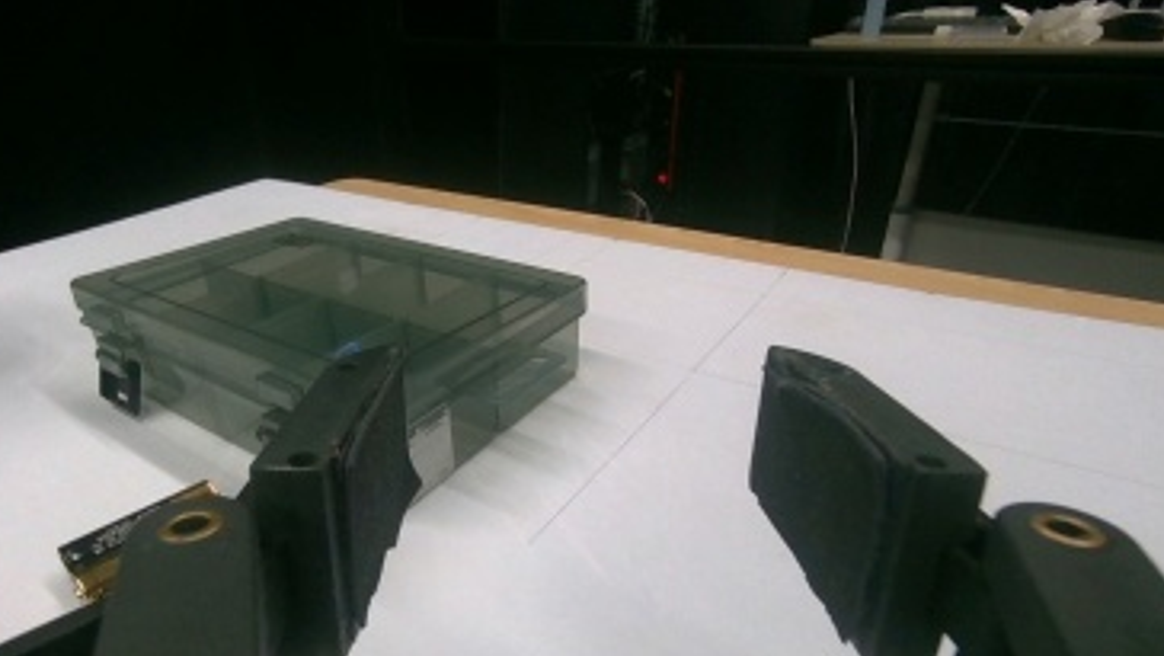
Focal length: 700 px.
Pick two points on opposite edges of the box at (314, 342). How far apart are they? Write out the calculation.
Real size ≈ 21.6 cm
Opposite edges: (73, 290), (551, 393)
Apparent size = √((551 - 73)² + (393 - 290)²) = 489 px
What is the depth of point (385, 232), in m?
0.532
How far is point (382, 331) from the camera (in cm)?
29.3
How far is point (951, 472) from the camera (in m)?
0.069
